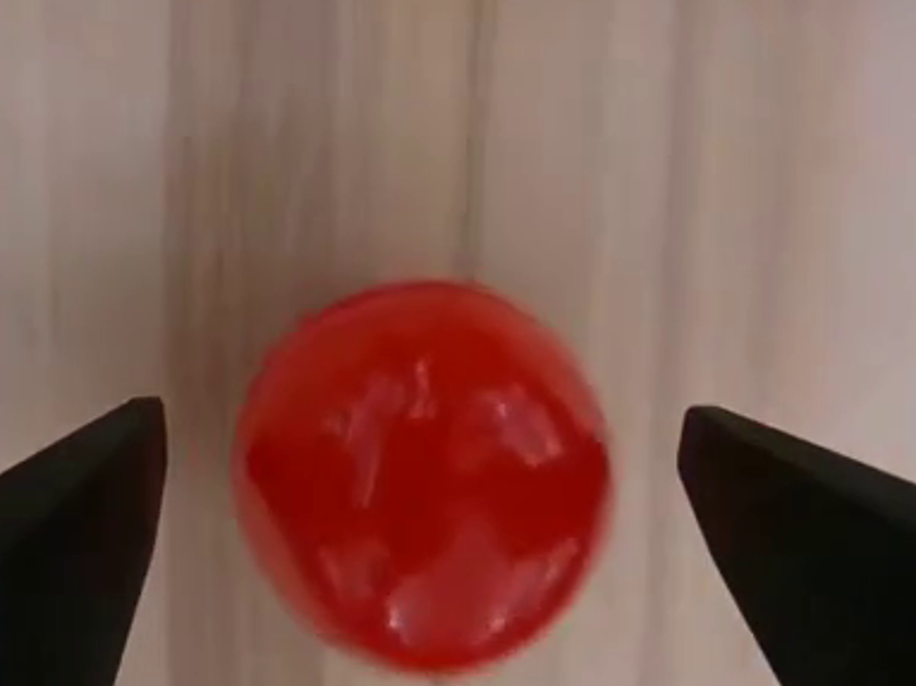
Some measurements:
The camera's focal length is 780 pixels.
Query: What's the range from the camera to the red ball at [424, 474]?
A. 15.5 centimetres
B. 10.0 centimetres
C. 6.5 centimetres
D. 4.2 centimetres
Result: B. 10.0 centimetres
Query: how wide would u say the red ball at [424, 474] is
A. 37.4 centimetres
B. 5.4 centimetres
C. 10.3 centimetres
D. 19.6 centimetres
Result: B. 5.4 centimetres
